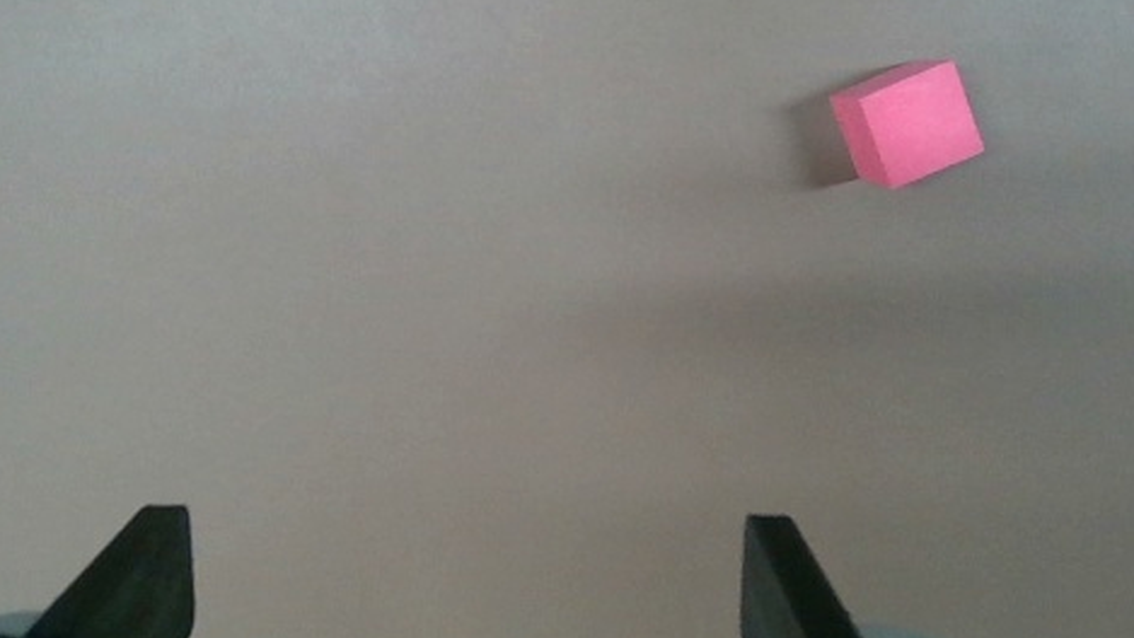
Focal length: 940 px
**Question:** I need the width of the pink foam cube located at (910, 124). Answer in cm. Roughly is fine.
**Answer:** roughly 7 cm

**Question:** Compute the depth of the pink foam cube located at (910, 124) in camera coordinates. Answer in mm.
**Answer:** Approximately 556 mm.

